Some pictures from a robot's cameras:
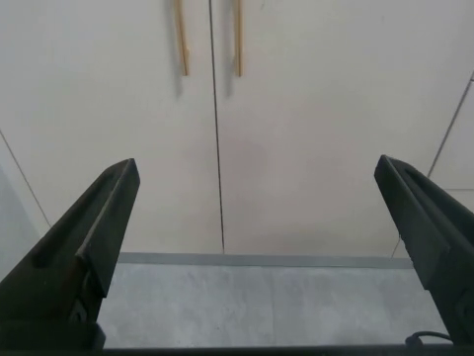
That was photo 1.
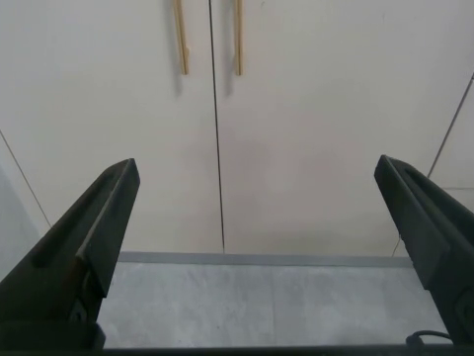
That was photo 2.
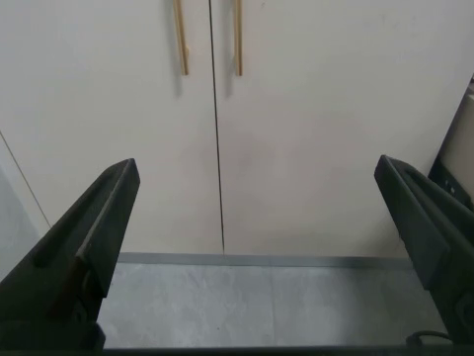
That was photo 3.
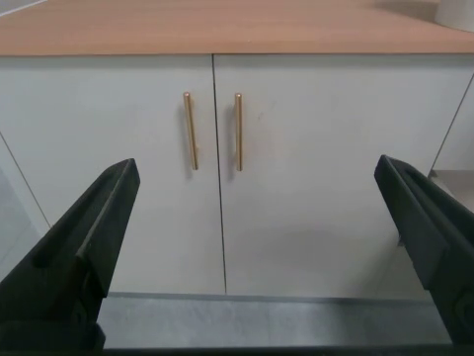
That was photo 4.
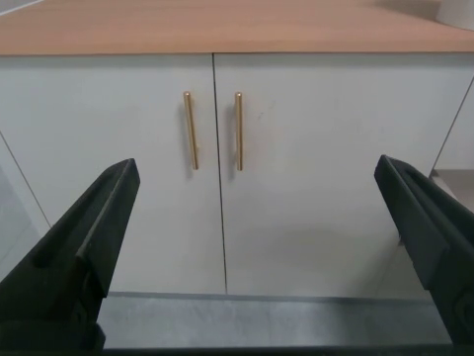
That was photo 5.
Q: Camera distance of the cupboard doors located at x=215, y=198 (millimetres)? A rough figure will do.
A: 664 millimetres
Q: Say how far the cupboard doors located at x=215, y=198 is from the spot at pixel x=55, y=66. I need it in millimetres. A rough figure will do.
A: 361 millimetres
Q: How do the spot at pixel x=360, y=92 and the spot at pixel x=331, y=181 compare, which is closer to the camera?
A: the spot at pixel x=360, y=92
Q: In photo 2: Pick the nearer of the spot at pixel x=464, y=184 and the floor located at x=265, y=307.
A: the spot at pixel x=464, y=184
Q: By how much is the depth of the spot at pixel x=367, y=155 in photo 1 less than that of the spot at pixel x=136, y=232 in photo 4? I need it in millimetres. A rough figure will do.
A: 138 millimetres
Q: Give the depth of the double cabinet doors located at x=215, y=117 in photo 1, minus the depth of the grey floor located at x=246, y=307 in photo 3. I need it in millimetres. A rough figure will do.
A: -228 millimetres
